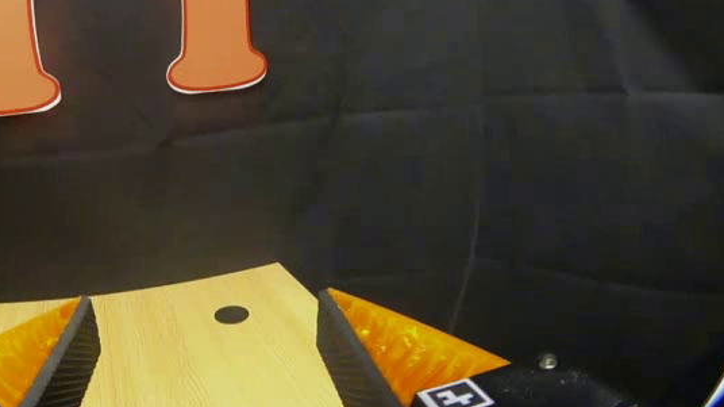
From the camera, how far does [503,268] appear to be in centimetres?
97.1

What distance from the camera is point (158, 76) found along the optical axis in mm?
542

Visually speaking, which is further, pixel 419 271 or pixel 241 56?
pixel 419 271

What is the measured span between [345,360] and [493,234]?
3.016 ft

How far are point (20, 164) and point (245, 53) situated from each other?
1.288 ft

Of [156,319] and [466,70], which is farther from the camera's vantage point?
[466,70]

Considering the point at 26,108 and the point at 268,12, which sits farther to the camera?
the point at 268,12

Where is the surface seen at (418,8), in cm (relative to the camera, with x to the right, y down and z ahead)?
(13.6, -41.0, 77.3)

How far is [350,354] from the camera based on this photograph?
12.4cm

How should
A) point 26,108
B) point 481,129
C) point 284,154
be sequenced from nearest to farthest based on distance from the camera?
point 26,108 → point 284,154 → point 481,129

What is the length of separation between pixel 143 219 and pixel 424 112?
1.890 ft

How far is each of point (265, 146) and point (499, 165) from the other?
1.710 feet

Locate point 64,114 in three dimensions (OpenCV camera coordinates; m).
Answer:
(-0.399, -0.129, 0.473)

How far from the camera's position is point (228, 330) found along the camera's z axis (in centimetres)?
58.5

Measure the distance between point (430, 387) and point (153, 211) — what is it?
0.620m

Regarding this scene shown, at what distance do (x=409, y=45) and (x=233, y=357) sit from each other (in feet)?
2.227

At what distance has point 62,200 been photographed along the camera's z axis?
52.2 cm

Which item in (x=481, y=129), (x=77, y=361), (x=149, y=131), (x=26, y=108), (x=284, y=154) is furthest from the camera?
(x=481, y=129)

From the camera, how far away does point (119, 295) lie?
2.080 feet

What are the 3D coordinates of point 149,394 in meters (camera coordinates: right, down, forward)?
(-0.218, 0.271, 0.429)

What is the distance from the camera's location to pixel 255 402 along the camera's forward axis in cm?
44.9

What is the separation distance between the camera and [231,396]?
1.483 ft

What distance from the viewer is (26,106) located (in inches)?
16.85
